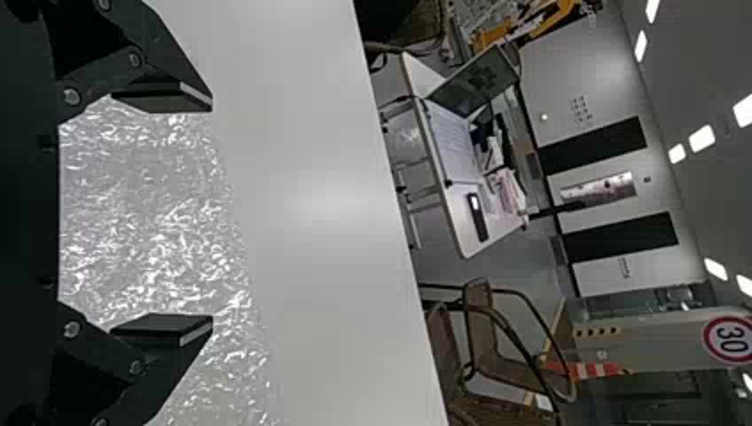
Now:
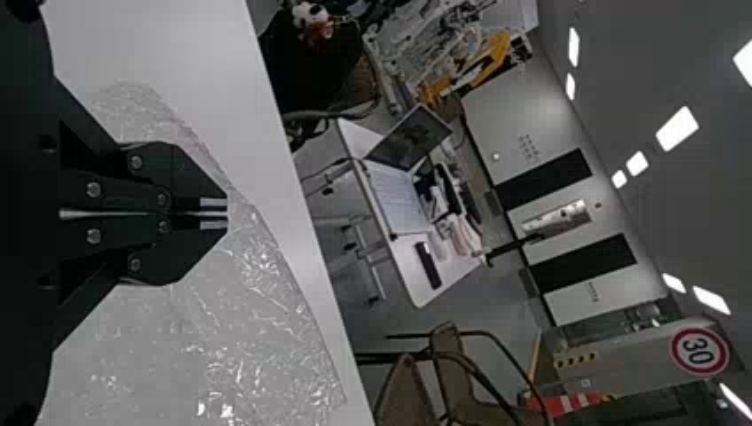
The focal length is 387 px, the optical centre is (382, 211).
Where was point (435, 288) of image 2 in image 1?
[482, 241]
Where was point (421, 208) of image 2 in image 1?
[474, 158]
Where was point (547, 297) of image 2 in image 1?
[575, 267]
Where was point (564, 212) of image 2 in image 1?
[609, 183]
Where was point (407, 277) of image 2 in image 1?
[457, 226]
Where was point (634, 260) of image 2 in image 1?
[675, 240]
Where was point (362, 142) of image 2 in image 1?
[425, 82]
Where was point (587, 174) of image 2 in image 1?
[641, 146]
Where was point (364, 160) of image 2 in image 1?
[426, 100]
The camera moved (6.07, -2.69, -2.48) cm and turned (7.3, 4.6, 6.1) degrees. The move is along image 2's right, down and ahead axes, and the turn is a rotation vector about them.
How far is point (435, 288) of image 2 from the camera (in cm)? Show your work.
In image 1: (482, 241)
Lens distortion: small
Without the rotation = (482, 241) rotated by (-7.3, -4.6, -6.1) degrees = (456, 281)
Shift in x = 456 - 435 = 21 px
Pixels from centre = 456 - 382 = 74 px
Depth = (focal length * move right - pixels from centre * move ahead) / shift = (387 * 6.07 - 74 * (-2.48)) / 21 = (2349.09 - (-183.52)) / 21 = 2532.61 / 21 = 120.6 cm
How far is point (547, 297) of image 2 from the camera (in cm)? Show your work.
In image 1: (575, 267)
Lens distortion: small
Without the rotation = (575, 267) rotated by (-7.3, -4.6, -6.1) degrees = (549, 296)
Shift in x = 549 - 547 = 2 px, too small to triangulate
Estimated depth ≈ 932.6 cm
